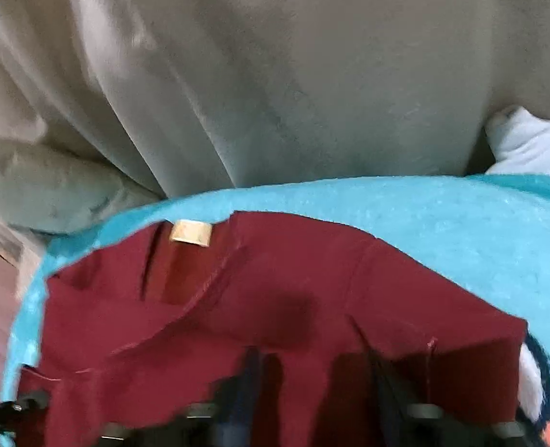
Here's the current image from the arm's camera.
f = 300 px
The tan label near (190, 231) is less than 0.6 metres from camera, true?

yes

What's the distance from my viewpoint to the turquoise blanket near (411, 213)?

Its depth is about 0.164 metres.

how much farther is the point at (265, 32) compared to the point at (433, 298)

Something like 0.061 metres.

